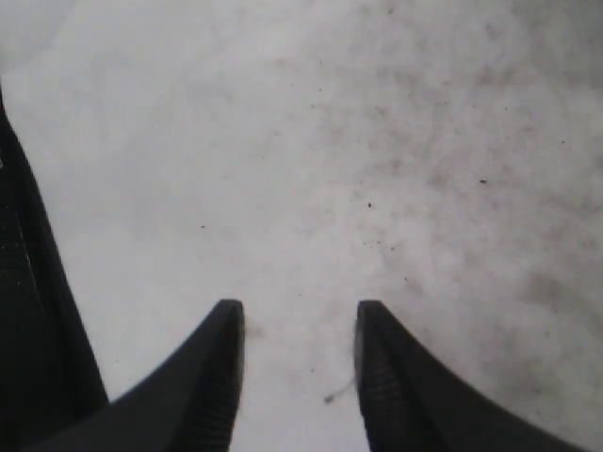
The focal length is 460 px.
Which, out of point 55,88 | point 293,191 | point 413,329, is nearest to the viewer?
point 413,329

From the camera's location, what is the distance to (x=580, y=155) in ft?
0.60

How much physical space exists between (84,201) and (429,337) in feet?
0.73

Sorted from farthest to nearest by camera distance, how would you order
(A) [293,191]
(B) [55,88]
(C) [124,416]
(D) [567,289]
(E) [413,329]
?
1. (B) [55,88]
2. (A) [293,191]
3. (E) [413,329]
4. (D) [567,289]
5. (C) [124,416]

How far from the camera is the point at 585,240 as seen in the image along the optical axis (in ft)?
0.60

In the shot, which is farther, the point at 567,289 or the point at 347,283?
the point at 347,283

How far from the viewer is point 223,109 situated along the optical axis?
0.25m

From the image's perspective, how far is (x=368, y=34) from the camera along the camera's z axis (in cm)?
21.7

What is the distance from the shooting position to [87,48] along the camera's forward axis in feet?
0.95

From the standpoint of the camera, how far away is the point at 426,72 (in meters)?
0.21

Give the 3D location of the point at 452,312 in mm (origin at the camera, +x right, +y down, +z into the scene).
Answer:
(67, 47, 206)

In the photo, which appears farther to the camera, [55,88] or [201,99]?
[55,88]

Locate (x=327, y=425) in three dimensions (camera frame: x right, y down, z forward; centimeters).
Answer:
(1.3, 11.0, 23.4)

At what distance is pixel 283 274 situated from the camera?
9.48 inches

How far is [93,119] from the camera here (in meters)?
0.29

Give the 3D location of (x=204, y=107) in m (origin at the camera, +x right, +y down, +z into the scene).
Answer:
(-0.053, -0.054, 0.257)

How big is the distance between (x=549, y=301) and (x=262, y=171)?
0.475 feet

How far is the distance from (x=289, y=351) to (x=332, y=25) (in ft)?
0.54

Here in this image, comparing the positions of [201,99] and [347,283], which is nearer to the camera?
[347,283]

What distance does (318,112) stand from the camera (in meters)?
0.23

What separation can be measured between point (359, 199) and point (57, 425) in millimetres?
258

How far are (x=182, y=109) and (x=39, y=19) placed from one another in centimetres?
13.4

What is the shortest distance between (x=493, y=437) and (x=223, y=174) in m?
0.21
